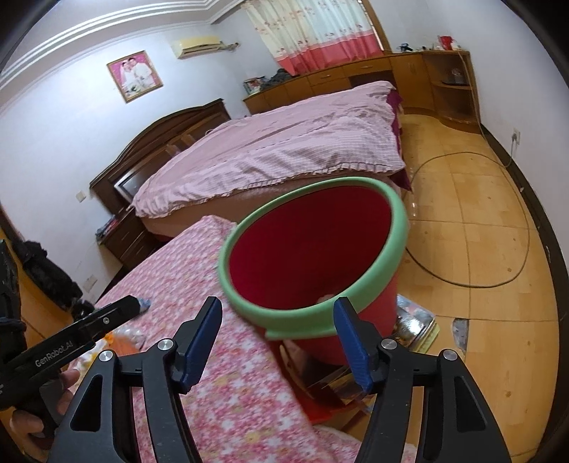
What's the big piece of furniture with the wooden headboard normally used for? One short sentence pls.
It's a bed, normally used for sleeping.
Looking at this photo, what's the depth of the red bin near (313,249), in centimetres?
approx. 40.6 cm
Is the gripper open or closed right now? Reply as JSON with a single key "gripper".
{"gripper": "open"}
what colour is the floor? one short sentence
The floor is a yellowish tan.
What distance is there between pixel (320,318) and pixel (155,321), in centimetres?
approx. 26.8 cm
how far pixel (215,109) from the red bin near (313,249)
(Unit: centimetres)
approx. 299.2 cm
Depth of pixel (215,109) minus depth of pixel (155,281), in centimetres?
approx. 215.6 cm
